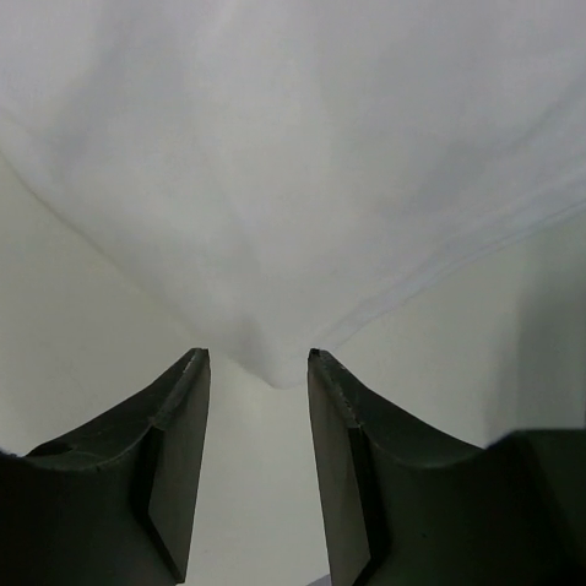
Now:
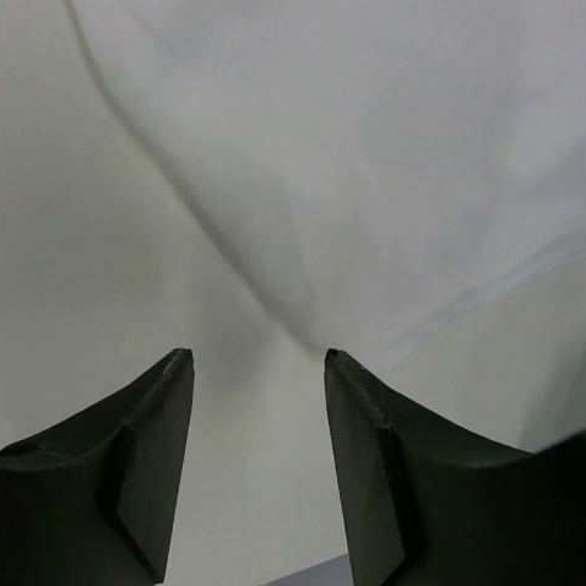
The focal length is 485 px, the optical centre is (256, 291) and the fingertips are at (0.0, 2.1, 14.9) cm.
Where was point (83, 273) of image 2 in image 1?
[39, 325]
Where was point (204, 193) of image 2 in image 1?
[128, 257]
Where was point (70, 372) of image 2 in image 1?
[42, 407]
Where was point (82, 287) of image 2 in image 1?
[40, 336]
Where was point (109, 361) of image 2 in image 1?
[74, 395]
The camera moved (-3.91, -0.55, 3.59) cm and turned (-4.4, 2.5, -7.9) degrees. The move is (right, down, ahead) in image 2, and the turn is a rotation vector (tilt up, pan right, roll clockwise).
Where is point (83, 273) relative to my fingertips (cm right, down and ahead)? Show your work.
In image 1: (39, 325)
Lens distortion: small
With the camera's turn undone = (39, 325) rotated by (4.4, -2.5, 7.9) degrees = (13, 256)
Shift in x = 13 - 83 = -70 px
Pixels from centre = 13 - 256 = -243 px
Depth = (focal length * move right - pixels from centre * move ahead) / shift = (485 * (-3.91) - (-243) * 3.59) / (-70) = (-1896.35 - (-872.37)) / (-70) = -1023.98 / (-70) = 14.6 cm
Right of the camera = (x - centre x) * depth / focal length = (83 - 256) * 14.6 / 485 = -5.2 cm
Down from the camera = (y - centre y) * depth / focal length = (273 - 291) * 14.6 / 485 = -0.5 cm
From the fingertips = (right, down, depth) - fingertips = (-5.2, -0.5, 14.6) - (0.0, 2.1, 14.9) = (-5.2, -2.6, -0.3) cm
Between the fingers? no
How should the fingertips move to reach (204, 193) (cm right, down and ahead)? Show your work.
In image 1: (128, 257)
Lens distortion: small
With the camera's turn undone = (128, 257) rotated by (4.4, -2.5, 7.9) degrees = (112, 200)
Shift in x = 112 - 204 = -92 px
Pixels from centre = 112 - 256 = -144 px
Depth = (focal length * move right - pixels from centre * move ahead) / shift = (485 * (-3.91) - (-144) * 3.59) / (-92) = (-1896.35 - (-516.96)) / (-92) = -1379.39 / (-92) = 15.0 cm
Right of the camera = (x - centre x) * depth / focal length = (204 - 256) * 15.0 / 485 = -1.6 cm
Down from the camera = (y - centre y) * depth / focal length = (193 - 291) * 15.0 / 485 = -3.0 cm
From the fingertips = (right, down, depth) - fingertips = (-1.6, -3.0, 15.0) - (0.0, 2.1, 14.9) = (-1.6, -5.1, 0.1) cm
Between the fingers? no
